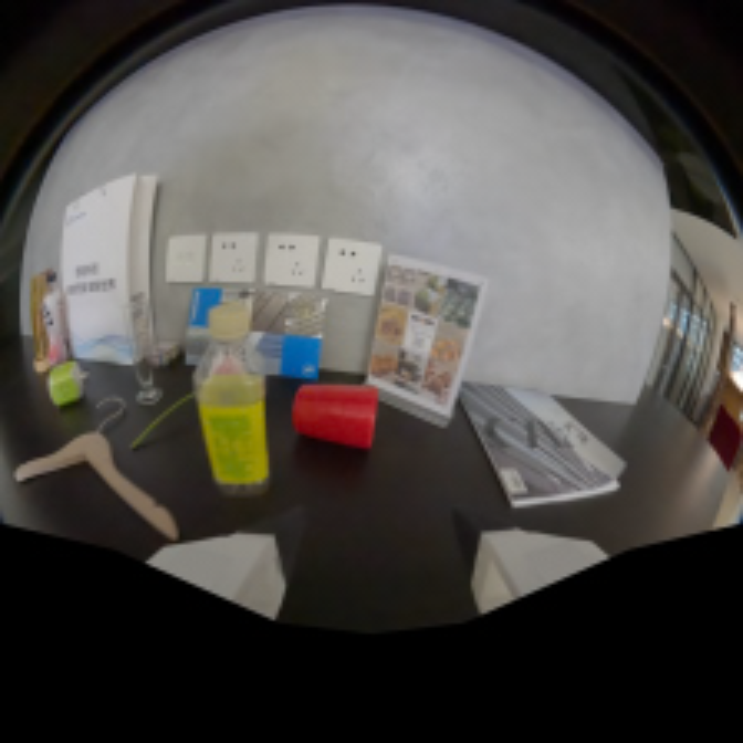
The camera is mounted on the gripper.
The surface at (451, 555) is 0.000 m above the table.
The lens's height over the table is 0.224 m.
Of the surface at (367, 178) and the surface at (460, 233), the surface at (367, 178) is higher.
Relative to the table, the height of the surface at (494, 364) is 0.051 m.
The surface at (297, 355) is 0.037 m above the table.
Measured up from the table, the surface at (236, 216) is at 0.259 m.
